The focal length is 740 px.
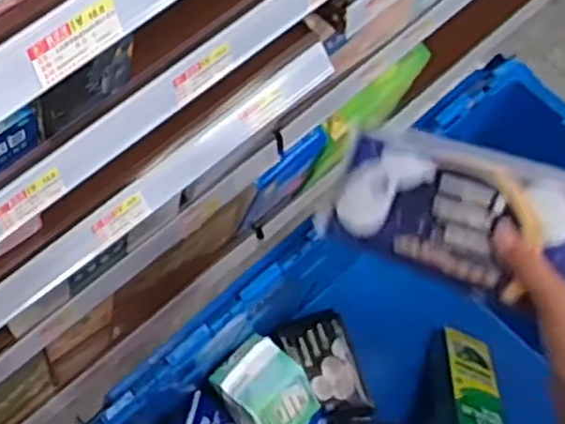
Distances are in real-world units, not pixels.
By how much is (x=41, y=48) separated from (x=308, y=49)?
556 mm

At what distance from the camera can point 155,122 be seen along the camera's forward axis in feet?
2.086

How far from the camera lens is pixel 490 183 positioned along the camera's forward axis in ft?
1.802

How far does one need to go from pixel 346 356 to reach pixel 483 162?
1.689 ft

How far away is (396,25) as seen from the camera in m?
1.258

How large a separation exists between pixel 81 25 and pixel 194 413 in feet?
1.795

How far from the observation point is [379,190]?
572mm

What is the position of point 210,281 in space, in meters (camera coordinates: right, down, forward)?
(-0.149, 0.139, 1.479)

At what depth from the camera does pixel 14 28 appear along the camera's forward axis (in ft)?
1.312

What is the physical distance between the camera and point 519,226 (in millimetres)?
550

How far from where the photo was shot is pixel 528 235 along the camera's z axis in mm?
551

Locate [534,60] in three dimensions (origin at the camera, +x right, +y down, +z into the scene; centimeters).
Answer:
(58.8, -37.6, 204.8)

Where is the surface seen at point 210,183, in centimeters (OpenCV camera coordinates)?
(-10.9, -4.2, 108.2)

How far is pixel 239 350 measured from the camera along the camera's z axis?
0.854 m

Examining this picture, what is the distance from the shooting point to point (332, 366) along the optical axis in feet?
3.320
